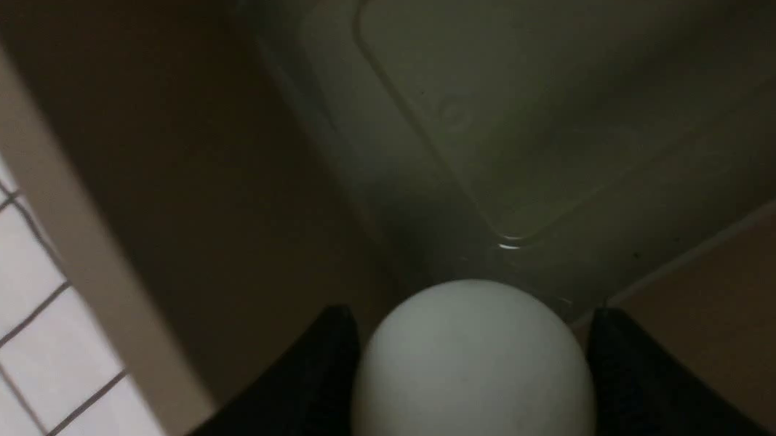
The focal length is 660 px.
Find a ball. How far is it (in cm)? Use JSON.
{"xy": [474, 378], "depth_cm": 9.3}
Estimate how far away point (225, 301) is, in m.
0.15
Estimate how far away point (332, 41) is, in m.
0.24
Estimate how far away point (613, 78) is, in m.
0.22
